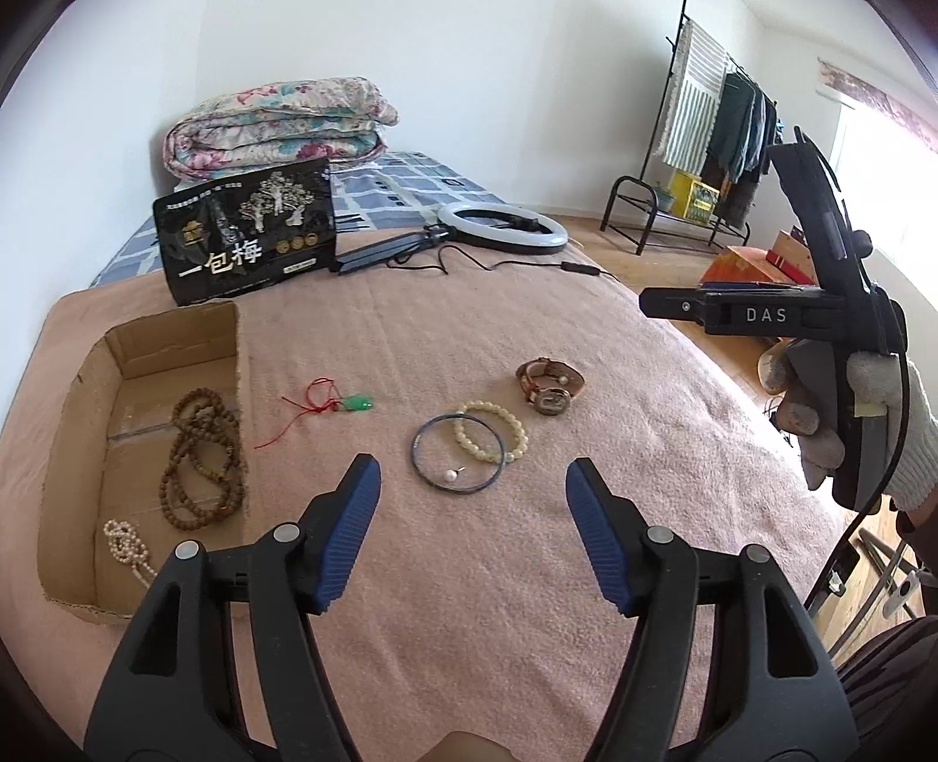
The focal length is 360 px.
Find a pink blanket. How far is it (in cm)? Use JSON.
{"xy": [473, 617], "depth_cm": 18.0}
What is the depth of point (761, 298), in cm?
12.4
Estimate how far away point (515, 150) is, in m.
1.625
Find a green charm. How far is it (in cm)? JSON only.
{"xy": [359, 400], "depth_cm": 29.5}
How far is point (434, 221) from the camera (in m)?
0.675
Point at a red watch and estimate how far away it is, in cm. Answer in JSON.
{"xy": [539, 384], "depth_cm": 34.3}
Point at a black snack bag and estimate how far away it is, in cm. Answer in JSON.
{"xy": [235, 234], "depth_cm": 34.8}
